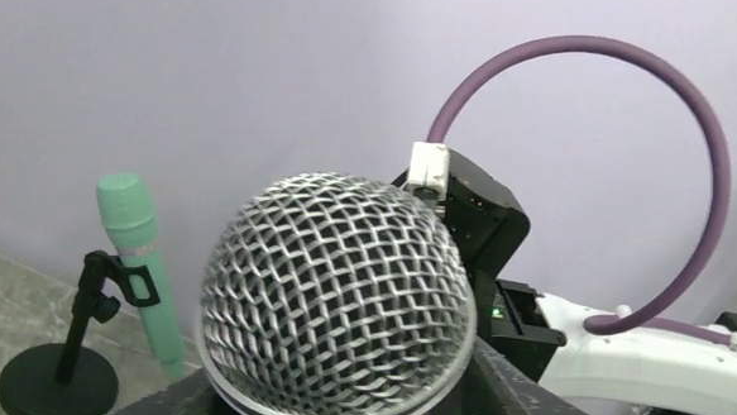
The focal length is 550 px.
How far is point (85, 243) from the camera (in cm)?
74.0
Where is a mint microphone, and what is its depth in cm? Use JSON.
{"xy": [124, 203], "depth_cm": 47.4}
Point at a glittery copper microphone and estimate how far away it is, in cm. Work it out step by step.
Position in the image: (336, 329)
Opposite edges: (198, 336), (431, 407)
Apparent span = √((431 − 198)² + (407 − 336)²) = 244 px
True span ≈ 4.6 cm
Distance = focal length × true span ÷ apparent span = 550 × 4.6 ÷ 244 = 10.4 cm
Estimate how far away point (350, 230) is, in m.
0.099
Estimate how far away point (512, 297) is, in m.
0.372
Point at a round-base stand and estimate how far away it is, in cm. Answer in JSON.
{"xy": [49, 405], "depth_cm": 56.3}
